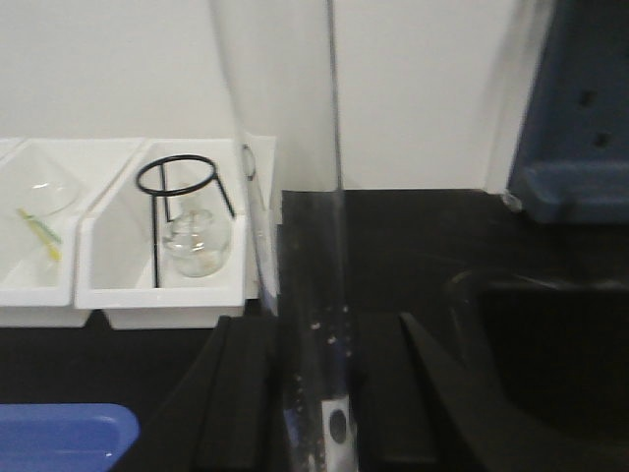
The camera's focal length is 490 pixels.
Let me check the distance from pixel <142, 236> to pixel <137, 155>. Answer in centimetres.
9.8 centimetres
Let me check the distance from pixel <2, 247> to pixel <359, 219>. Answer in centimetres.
41.9 centimetres
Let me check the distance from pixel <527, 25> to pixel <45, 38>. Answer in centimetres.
58.1 centimetres
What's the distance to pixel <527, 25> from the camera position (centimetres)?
55.4 centimetres
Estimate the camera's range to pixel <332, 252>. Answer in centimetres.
9.7 centimetres
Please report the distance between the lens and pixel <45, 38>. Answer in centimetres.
61.1 centimetres
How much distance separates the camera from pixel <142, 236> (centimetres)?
55.2 centimetres
